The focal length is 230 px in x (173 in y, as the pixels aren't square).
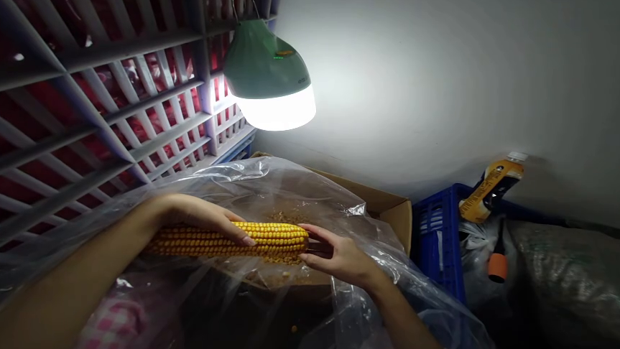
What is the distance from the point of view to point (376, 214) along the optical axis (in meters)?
0.73

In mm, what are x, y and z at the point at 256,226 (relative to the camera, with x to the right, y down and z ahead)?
(-70, 92, 323)

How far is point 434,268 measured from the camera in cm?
46.8

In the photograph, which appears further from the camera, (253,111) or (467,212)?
(467,212)

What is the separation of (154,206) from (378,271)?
0.27 meters

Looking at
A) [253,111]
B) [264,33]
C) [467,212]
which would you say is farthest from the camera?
[467,212]

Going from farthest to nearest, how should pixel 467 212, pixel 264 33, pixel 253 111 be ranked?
pixel 467 212
pixel 253 111
pixel 264 33

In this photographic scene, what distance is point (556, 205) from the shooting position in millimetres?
500

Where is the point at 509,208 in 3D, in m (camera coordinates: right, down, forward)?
(0.543, 0.123, 0.565)

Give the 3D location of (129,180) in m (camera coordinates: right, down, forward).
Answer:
(-0.196, 0.008, 0.275)

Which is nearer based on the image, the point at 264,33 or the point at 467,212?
the point at 264,33

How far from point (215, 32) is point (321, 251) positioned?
14.67 inches

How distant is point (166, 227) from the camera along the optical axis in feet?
0.93

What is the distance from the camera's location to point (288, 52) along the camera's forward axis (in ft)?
0.77

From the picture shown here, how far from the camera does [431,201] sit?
1.964 ft

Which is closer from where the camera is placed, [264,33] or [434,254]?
[264,33]

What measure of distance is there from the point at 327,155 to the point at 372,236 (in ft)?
0.99

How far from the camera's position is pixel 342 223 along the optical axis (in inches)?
23.18

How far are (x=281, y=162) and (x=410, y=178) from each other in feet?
1.26

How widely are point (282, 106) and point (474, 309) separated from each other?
59.3cm

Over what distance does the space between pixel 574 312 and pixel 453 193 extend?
1.044ft

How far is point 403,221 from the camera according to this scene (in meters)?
0.58

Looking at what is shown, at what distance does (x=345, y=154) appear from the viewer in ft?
2.03
